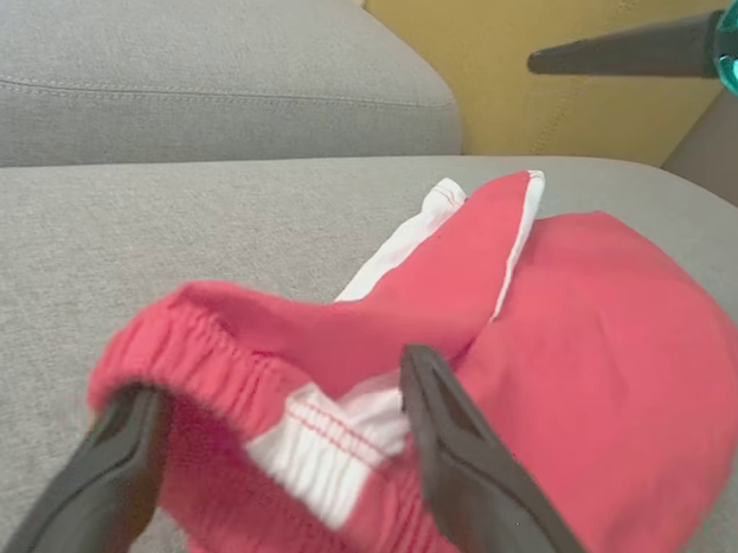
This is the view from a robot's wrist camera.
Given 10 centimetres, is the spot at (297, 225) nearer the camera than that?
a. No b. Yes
a
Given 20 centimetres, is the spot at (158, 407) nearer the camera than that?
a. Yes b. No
a
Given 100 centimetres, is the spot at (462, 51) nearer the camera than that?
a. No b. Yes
b
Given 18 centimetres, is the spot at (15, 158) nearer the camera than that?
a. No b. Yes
a
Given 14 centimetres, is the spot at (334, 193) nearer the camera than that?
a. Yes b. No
b
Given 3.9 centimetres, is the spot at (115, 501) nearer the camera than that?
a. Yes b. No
b
